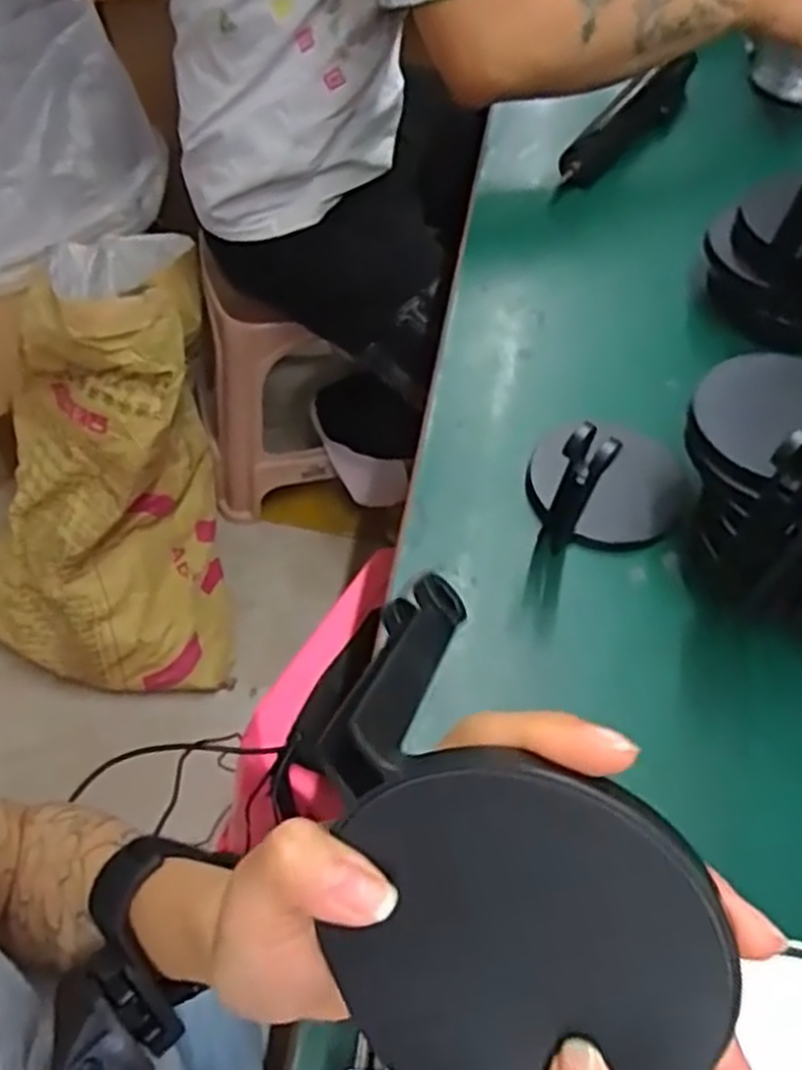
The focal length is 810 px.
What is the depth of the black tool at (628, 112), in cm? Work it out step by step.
Opposite edges: (558, 172), (696, 63)
True size across the line of sight: about 15.7 cm
Size in the image = sqrt((696 - 558)^2 + (172 - 63)^2) = 176 px
Depth = focal length * true size / size in the image = 810 * 15.7 / 176 = 72.3 cm
